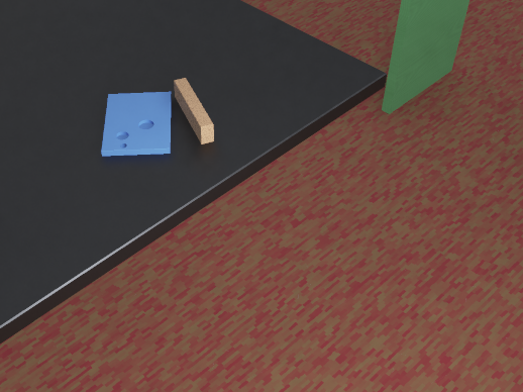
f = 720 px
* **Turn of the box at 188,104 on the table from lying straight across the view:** 67 deg
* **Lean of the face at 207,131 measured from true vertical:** 1 deg
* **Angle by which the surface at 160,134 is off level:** 0 deg
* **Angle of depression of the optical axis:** 44 deg
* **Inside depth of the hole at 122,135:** 0.6 cm
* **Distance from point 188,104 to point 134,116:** 9.0 cm
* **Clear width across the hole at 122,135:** 2.0 cm
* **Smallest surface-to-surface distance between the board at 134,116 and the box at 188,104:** 0.6 cm
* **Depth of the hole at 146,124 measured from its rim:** 0.6 cm
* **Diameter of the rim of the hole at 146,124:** 2.4 cm
